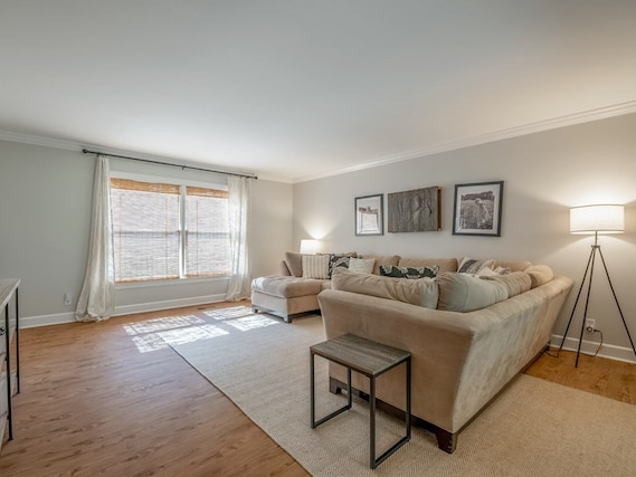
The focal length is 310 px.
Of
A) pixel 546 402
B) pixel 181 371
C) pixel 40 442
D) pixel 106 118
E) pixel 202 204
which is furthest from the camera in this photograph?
pixel 202 204

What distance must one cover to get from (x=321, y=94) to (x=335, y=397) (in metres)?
2.46

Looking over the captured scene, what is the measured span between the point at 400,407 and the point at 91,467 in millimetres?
1688

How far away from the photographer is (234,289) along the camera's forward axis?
552cm

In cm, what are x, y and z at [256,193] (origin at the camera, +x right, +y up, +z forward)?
(-121, 87, 597)

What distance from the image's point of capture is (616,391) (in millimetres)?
2459

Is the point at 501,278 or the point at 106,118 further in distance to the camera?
the point at 106,118

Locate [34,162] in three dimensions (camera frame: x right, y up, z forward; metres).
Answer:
(-3.60, 0.96, 3.74)

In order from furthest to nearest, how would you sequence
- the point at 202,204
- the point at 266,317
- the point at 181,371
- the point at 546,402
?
the point at 202,204, the point at 266,317, the point at 181,371, the point at 546,402

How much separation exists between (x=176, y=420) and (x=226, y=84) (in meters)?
2.51

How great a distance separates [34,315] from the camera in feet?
12.3

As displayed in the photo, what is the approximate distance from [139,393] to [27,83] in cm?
267

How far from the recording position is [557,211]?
3.40 meters

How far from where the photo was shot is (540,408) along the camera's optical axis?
2.18 metres

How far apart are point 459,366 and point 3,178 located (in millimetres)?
5101

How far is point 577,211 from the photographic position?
2.99 meters

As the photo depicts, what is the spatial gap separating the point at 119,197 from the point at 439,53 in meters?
4.43

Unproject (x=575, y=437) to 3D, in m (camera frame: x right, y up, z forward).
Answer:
(1.49, -1.16, 1.87)

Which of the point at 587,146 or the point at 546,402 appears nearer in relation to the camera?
the point at 546,402

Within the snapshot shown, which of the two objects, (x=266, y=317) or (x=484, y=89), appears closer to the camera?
(x=484, y=89)

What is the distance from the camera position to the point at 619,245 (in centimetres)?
309

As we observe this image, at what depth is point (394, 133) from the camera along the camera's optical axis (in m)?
3.76

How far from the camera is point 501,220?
376 centimetres
